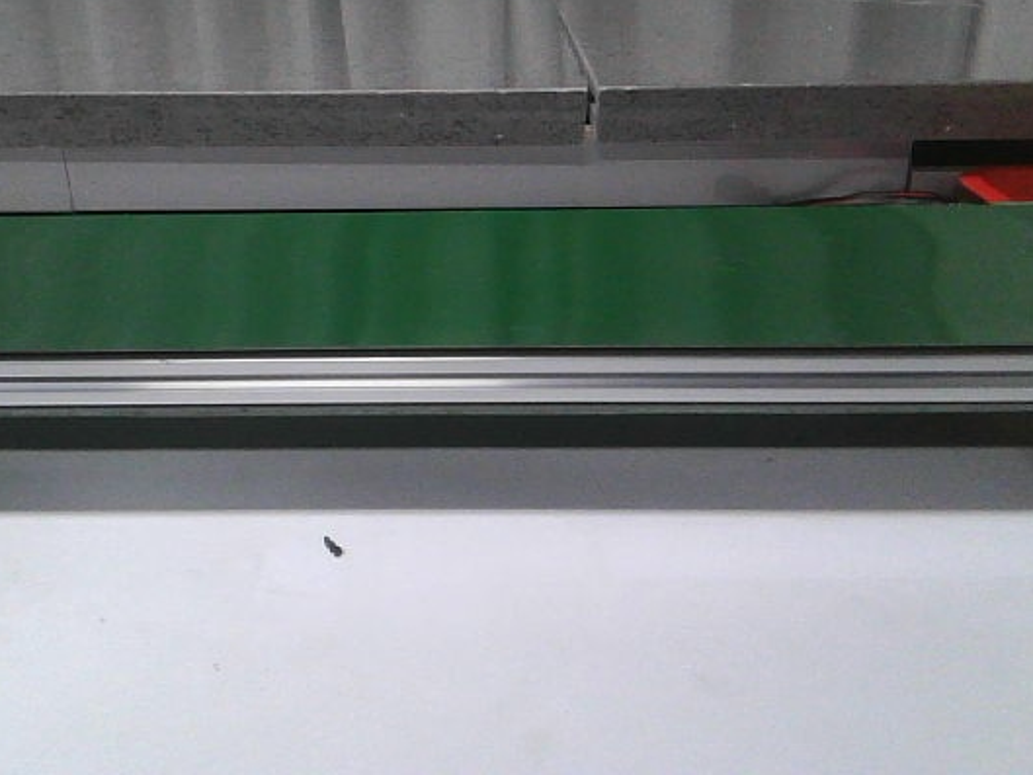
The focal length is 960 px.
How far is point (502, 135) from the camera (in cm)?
65.5
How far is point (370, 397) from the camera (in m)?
0.372
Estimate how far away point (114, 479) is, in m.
0.405
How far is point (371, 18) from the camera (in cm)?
125.4
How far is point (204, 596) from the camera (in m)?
0.341
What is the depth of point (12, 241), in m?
0.471
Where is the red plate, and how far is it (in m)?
(1016, 182), 0.657 m
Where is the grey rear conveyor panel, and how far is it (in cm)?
(209, 178), 68.9 cm
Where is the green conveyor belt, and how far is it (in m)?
(903, 276), 0.406 m
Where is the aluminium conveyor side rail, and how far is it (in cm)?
(922, 375), 36.2 cm
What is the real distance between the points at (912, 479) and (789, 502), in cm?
5.6
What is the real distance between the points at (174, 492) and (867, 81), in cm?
50.6
